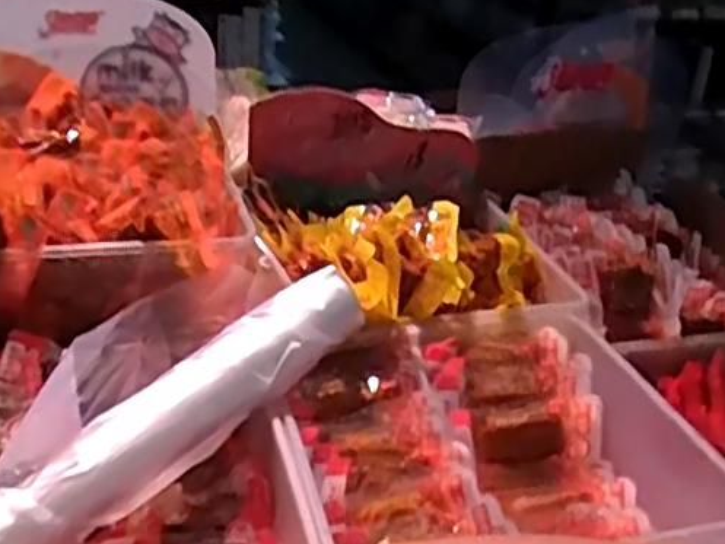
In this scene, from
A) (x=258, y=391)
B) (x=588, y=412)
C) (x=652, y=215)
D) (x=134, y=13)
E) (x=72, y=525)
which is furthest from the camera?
(x=652, y=215)

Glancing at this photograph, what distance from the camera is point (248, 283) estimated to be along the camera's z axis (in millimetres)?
791

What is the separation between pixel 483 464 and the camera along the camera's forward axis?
2.537ft

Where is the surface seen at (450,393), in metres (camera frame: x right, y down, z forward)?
(0.074, 0.102, 0.797)

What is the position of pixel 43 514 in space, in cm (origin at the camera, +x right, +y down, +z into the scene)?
(-19.8, 15.0, 58.3)

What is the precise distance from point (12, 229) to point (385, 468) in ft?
1.111

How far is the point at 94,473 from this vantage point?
0.605m

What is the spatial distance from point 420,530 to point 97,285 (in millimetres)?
323

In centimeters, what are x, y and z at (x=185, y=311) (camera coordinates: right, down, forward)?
(-14.5, 3.2, 77.0)

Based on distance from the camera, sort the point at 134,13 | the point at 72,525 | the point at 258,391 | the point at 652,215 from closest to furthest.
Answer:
the point at 72,525 < the point at 258,391 < the point at 134,13 < the point at 652,215

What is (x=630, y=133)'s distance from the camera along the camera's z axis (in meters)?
1.202

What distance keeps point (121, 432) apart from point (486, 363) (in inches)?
13.05

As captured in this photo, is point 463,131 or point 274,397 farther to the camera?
point 463,131

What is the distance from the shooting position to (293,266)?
2.761 feet

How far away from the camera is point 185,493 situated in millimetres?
704

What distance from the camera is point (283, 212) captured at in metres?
0.967

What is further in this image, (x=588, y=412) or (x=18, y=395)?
(x=588, y=412)

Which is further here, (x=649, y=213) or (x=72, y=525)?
(x=649, y=213)

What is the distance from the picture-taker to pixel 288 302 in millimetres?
730

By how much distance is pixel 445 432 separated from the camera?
743mm

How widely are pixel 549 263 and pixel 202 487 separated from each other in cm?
43.1

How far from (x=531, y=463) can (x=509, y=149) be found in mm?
526

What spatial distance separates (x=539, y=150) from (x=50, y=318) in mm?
667
